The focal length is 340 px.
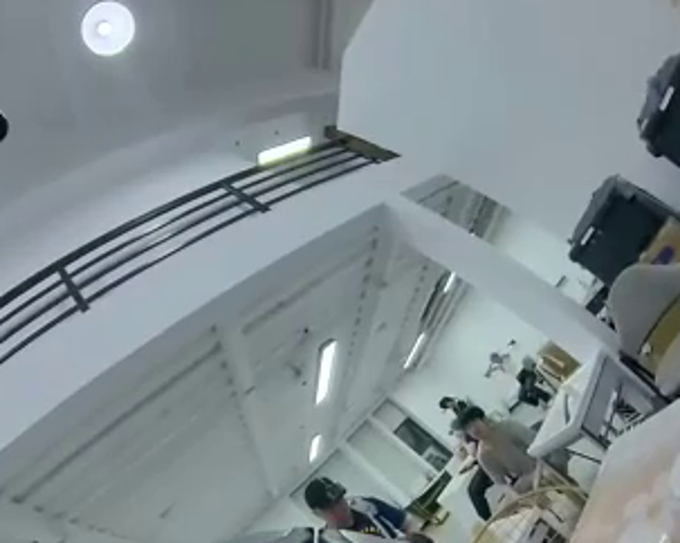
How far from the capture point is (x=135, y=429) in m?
2.09

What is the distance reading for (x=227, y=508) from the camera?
385.0 cm

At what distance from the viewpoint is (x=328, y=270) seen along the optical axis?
10.640 feet

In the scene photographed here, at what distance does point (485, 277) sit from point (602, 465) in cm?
181.4

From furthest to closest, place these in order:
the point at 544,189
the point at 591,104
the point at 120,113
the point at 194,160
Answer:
the point at 194,160 → the point at 120,113 → the point at 544,189 → the point at 591,104

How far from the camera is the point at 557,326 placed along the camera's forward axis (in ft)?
6.92

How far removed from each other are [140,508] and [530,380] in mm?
5908

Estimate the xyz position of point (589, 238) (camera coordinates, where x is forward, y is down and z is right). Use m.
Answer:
(1.912, -0.273, 1.530)

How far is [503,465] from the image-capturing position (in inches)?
86.45

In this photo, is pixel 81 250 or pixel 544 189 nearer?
pixel 81 250

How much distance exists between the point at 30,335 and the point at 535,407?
6.45 metres

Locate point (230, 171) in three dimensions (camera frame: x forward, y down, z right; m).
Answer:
(3.816, -1.164, -1.217)

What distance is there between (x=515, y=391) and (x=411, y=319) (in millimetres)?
2236

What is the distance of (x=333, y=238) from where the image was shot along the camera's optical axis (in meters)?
2.52

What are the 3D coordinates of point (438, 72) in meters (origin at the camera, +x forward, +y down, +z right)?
(2.861, -1.741, 0.841)

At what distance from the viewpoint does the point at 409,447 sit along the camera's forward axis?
551.3 centimetres

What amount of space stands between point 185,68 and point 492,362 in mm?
6354

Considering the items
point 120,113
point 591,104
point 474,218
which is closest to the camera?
point 591,104

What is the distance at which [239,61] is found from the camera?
173.86 inches

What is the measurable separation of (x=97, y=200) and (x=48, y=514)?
3.07 m

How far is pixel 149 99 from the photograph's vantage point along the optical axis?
3615 mm

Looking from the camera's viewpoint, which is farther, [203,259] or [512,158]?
[512,158]

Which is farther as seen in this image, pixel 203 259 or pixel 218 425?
pixel 218 425
